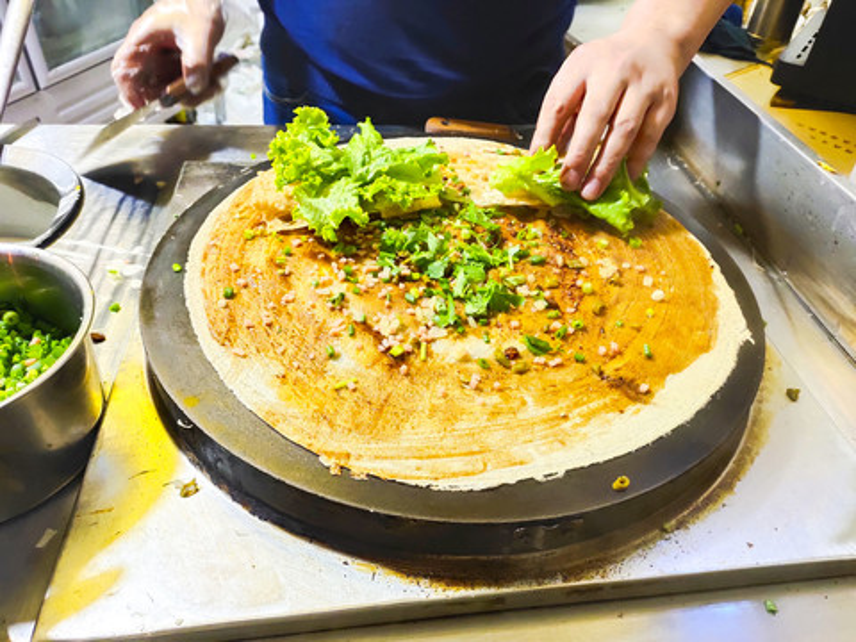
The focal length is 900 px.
From where the camera stands, is the green lettuce leaf seen at (352, 173) or the round black griddle seen at (403, 505) closer?

Closer: the round black griddle

Compute the norm of the vector from the spatula handle seen at (471, 129) to the green lettuce leaf seen at (352, 173).

Just about 7.3 in.

The spatula handle seen at (471, 129) and the large crepe on griddle seen at (480, 370): which one is nearer to the camera?

Closer: the large crepe on griddle

Determine the distance from the large crepe on griddle seen at (480, 370) to the spot at pixel (626, 423).

I get 4.4 in.

Where along the depth axis is the spot at pixel (844, 305), counting from the camera?

30.2 in.

